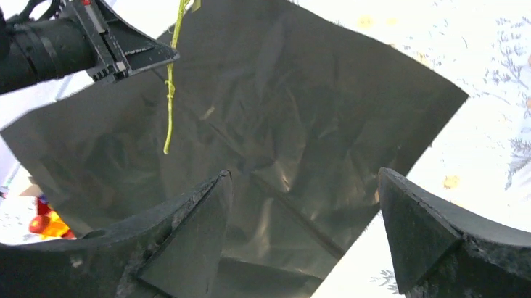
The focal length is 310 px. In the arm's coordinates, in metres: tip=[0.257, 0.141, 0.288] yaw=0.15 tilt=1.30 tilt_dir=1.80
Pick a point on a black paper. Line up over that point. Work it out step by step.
Black paper: pixel (310, 108)
Where the gripper would land: (369, 236)
Error right in the image ≈ -0.072 m
Error up in the image ≈ 0.190 m
Image right, in the arm's axes = (cos(yaw), sin(yaw)) = (cos(0.15), sin(0.15)) = (0.989, 0.149)
Image up, in the arm's axes = (-sin(yaw), cos(yaw)) = (-0.149, 0.989)
Move = error right * image right + error up * image up = -0.072 * (0.989, 0.149) + 0.190 * (-0.149, 0.989) = (-0.100, 0.177) m
New position = tip + move = (0.257, 0.141) + (-0.100, 0.177) = (0.157, 0.318) m
Distance to move = sqrt((-0.100)^2 + 0.177^2) = 0.203 m
Lined up before moving (within 0.02 m)? 0.203 >= 0.02, so no
